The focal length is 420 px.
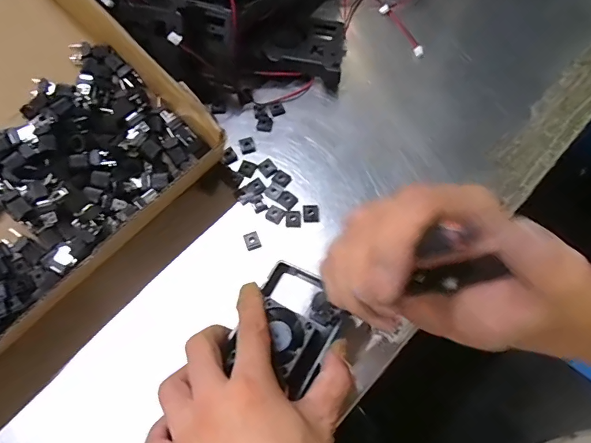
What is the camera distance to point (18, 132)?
1.043ft

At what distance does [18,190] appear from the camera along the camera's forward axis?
0.32 m

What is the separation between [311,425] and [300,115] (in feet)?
0.86

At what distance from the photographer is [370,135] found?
0.38m

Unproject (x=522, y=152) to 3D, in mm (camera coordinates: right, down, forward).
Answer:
(196, -59, 367)

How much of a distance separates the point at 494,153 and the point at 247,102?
224 mm

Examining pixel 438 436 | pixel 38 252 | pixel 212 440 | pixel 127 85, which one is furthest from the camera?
pixel 438 436

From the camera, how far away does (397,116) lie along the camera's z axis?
0.39 metres

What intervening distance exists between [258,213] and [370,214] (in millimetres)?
188

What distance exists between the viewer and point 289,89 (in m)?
0.40

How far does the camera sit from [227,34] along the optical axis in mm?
361

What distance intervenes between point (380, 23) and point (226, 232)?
0.885ft

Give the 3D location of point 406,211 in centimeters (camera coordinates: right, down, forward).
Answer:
(4.3, -0.4, 16.4)

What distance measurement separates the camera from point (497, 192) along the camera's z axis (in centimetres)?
35.1

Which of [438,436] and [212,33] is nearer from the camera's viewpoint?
[212,33]

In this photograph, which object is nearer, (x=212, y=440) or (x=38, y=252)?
(x=212, y=440)

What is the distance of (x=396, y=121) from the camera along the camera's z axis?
1.270 feet

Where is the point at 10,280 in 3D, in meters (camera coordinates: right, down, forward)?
(-0.212, 0.044, 0.309)

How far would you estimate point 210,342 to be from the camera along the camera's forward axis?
0.849 feet

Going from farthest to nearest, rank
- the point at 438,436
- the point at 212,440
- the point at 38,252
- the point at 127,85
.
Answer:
the point at 438,436 > the point at 127,85 > the point at 38,252 > the point at 212,440

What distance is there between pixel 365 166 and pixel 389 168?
21mm

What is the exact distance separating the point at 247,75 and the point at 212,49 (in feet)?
0.12
